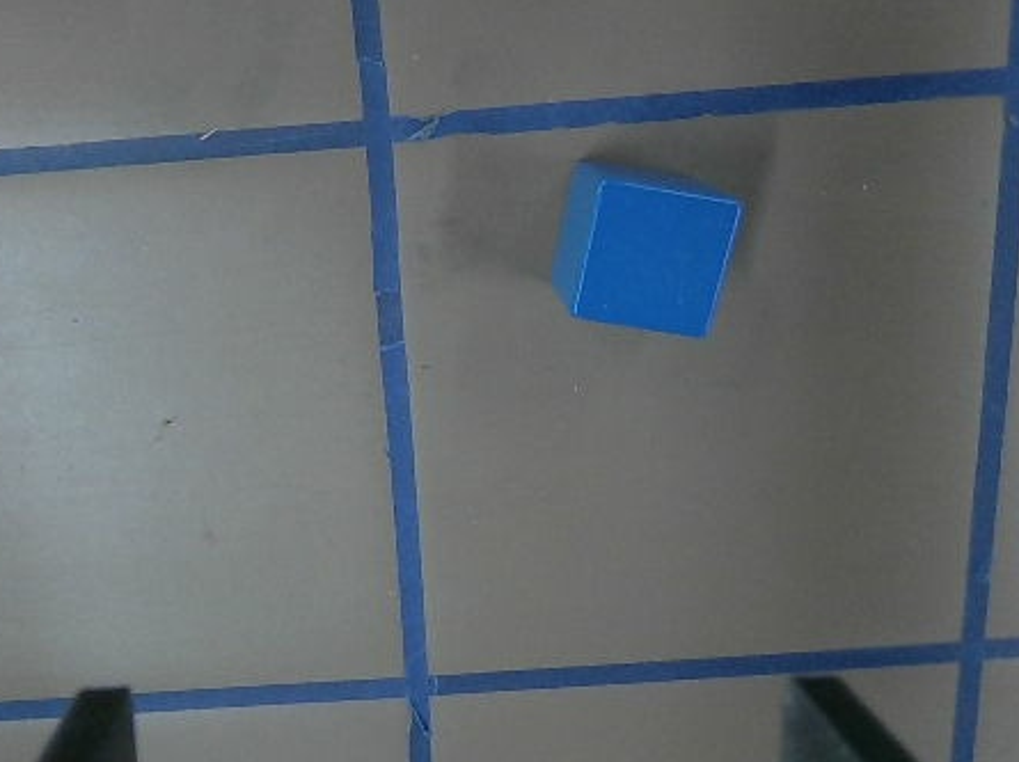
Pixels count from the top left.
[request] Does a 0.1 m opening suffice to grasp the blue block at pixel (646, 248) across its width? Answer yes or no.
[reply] yes
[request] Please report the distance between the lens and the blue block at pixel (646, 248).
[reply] 36 cm from the camera.
